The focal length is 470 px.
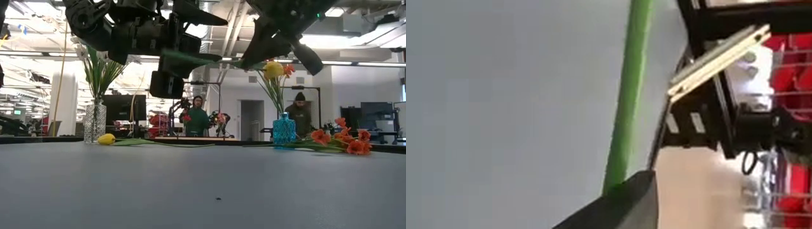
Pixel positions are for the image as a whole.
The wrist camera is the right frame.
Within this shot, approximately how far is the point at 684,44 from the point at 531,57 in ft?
1.04

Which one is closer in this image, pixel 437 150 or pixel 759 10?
pixel 437 150

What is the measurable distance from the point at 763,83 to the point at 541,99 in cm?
449.3

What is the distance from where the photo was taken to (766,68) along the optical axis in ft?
14.88

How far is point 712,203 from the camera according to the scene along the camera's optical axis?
3.69 m

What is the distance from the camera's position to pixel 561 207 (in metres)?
0.33

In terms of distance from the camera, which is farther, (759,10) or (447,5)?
(759,10)

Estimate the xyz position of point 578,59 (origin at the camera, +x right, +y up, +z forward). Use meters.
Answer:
(-0.020, 0.041, 0.360)

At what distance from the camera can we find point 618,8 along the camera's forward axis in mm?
421

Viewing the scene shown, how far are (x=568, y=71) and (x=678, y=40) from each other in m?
0.25

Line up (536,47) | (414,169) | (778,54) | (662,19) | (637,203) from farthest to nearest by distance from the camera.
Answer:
(778,54) → (662,19) → (536,47) → (414,169) → (637,203)

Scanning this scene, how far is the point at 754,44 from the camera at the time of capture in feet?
1.85

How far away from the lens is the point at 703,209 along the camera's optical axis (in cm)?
349.3

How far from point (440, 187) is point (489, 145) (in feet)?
0.13

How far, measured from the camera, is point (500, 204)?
27.8cm

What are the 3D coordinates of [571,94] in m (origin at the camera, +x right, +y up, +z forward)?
(-0.024, 0.015, 0.350)

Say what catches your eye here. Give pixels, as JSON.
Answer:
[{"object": "stem", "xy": [637, 35]}]

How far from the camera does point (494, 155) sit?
0.906 ft
